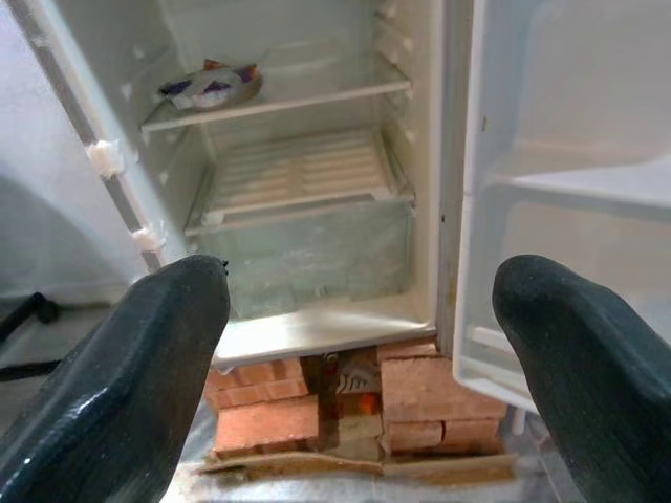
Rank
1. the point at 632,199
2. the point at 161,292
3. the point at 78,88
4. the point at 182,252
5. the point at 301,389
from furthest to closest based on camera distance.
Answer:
the point at 301,389 > the point at 182,252 > the point at 78,88 > the point at 632,199 > the point at 161,292

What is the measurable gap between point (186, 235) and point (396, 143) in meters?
0.387

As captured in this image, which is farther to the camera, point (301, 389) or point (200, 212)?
point (301, 389)

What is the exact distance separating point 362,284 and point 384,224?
142 mm

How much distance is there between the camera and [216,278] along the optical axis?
0.093m

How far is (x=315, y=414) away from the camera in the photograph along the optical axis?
846mm

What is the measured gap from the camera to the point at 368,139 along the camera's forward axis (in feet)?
2.677

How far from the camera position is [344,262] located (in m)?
0.777

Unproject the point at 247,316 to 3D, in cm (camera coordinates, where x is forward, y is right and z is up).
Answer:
(82.2, -17.3, -12.6)

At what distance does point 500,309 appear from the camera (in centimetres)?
9.9

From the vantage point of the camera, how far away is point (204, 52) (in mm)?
770

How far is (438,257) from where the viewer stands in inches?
24.61

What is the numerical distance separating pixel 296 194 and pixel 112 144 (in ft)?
0.903

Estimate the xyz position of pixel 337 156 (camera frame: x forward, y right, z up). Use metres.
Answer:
(0.779, -0.002, 0.173)

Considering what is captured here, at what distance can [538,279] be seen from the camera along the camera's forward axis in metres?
0.086

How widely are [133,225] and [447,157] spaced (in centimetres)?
41.8

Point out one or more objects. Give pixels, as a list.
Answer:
- clear drawer (308, 253)

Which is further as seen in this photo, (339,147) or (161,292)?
(339,147)
